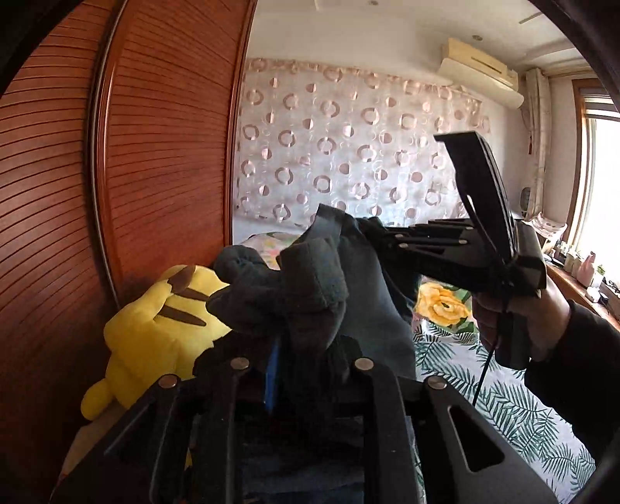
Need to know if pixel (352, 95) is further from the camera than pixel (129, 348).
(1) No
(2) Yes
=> (2)
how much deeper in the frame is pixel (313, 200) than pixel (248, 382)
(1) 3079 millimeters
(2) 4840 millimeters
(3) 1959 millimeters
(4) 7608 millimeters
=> (3)
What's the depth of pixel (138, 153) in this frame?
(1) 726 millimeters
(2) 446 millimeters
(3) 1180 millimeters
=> (2)
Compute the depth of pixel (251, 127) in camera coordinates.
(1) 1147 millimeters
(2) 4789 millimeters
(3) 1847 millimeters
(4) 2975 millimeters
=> (3)
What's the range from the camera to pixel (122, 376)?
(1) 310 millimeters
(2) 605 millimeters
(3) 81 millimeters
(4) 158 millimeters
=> (1)
